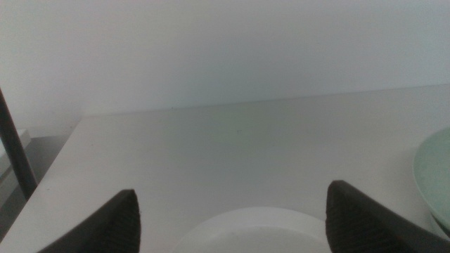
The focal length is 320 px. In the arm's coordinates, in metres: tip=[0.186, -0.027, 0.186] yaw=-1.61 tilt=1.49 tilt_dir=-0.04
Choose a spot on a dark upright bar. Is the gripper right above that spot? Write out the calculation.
Dark upright bar: pixel (14, 148)
Going straight down, the gripper lands: below the picture
Gap right in the picture ≈ -0.273 m
Gap up in the picture ≈ 0.264 m
Picture right, in the arm's axes = (cos(yaw), sin(yaw)) = (cos(-1.61), sin(-1.61)) = (-0.039, -0.999)
Picture up, in the arm's axes = (-sin(yaw), cos(yaw)) = (0.999, -0.039)
Move = gap right * picture right + gap up * picture up = -0.273 * (-0.039, -0.999) + 0.264 * (0.999, -0.039) = (0.274, 0.262) m
New position = tip + move = (0.186, -0.027) + (0.274, 0.262) = (0.460, 0.235) m
Length of the move = sqrt(0.274^2 + 0.262^2) = 0.379 m
Lined up (within 0.02 m)? 0.379 >= 0.02, so no
